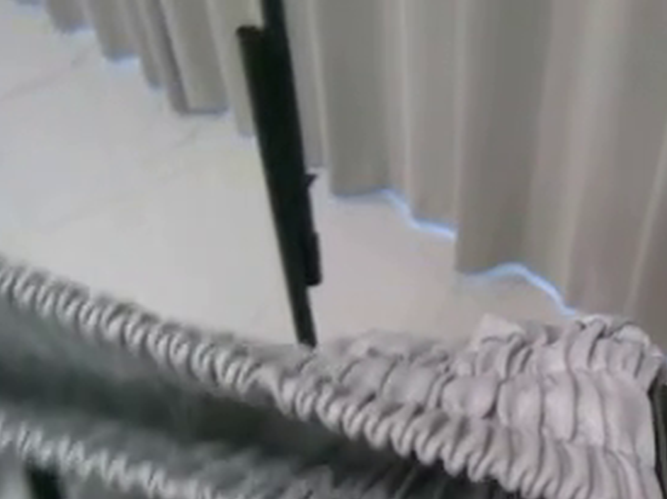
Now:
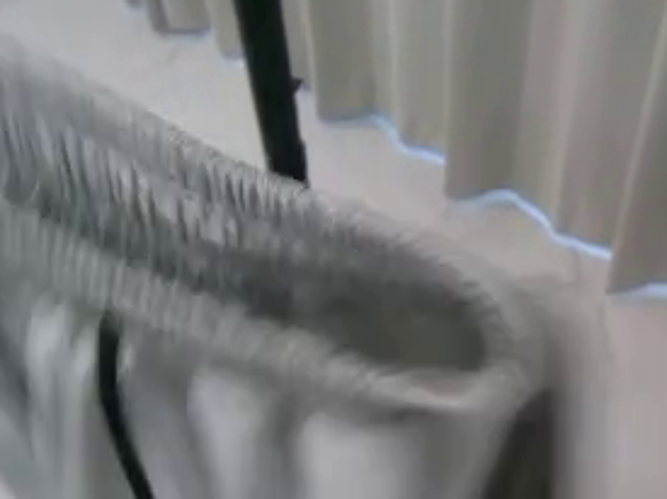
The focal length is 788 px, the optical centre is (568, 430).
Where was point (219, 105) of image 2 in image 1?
[236, 182]
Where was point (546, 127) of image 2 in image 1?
[557, 204]
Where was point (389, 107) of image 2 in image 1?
[401, 184]
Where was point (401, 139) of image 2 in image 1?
[412, 214]
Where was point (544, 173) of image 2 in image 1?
[553, 249]
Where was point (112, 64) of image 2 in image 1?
[132, 143]
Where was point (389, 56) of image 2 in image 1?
[402, 136]
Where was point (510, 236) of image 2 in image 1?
[520, 310]
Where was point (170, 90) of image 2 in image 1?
[188, 169]
